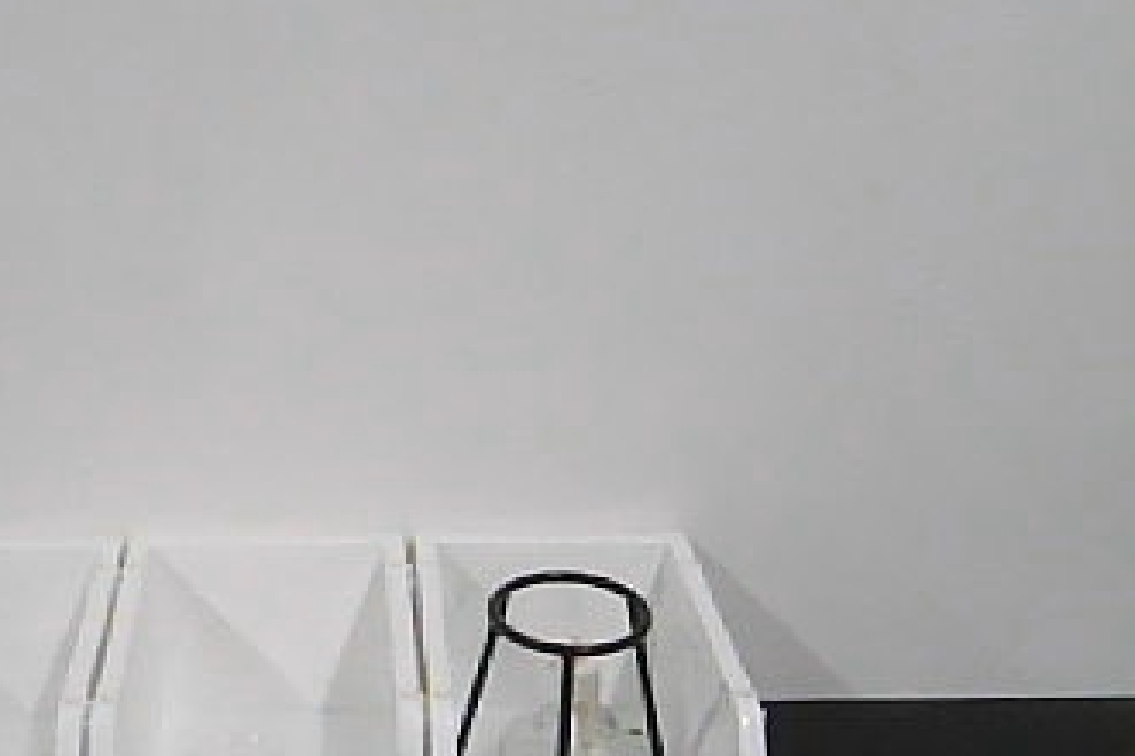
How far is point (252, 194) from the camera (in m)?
0.87
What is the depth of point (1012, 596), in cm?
98.8
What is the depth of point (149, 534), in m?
0.94
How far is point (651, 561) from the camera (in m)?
0.94
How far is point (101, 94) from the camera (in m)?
0.85
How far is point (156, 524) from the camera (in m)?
0.95
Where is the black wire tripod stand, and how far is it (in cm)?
(572, 616), 95.7 cm
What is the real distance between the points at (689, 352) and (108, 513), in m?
0.33
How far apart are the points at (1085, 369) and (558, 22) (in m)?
0.35
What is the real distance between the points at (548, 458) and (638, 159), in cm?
16.9
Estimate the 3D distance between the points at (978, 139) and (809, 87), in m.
0.10
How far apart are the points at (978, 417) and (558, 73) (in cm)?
30.7
